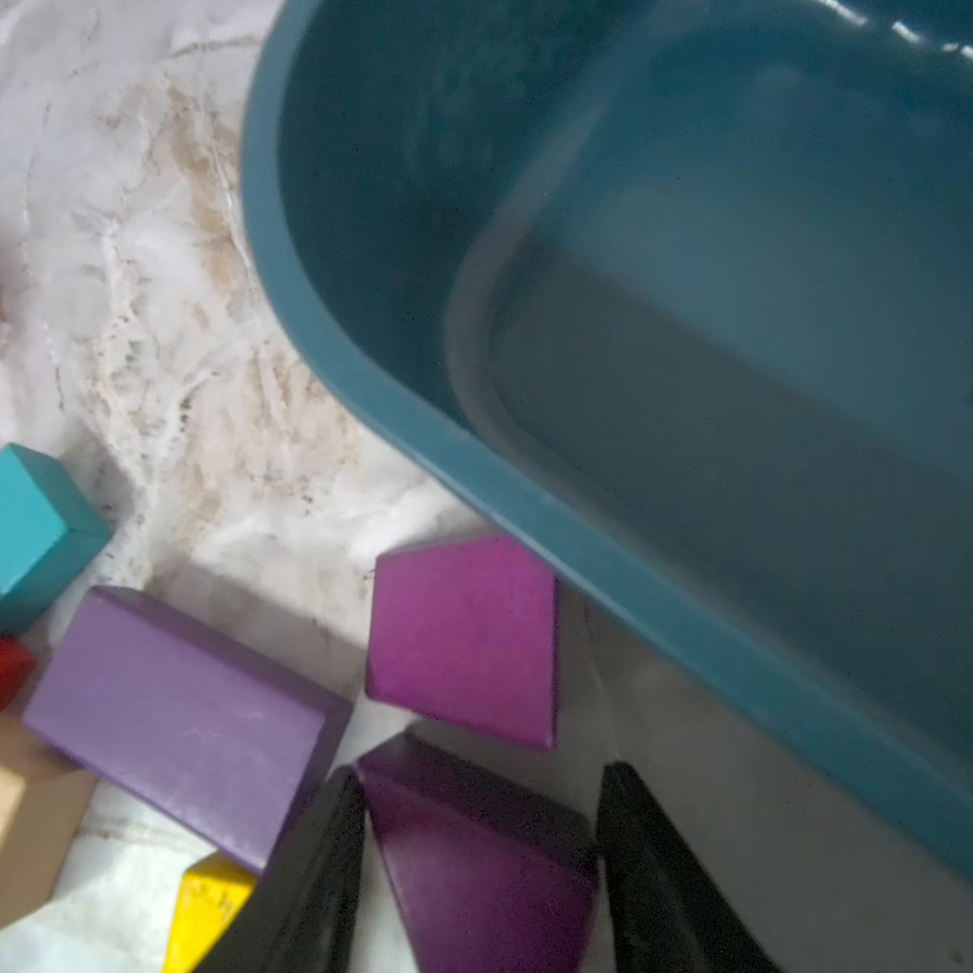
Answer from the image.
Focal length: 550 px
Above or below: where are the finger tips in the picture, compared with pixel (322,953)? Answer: above
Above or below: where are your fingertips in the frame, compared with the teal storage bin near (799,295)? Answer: below
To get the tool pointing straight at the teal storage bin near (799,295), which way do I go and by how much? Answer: 6.9 cm right, then 6.8 cm up
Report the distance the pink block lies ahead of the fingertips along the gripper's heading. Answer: 1.3 cm
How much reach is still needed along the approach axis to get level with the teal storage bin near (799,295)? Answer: 6.4 cm
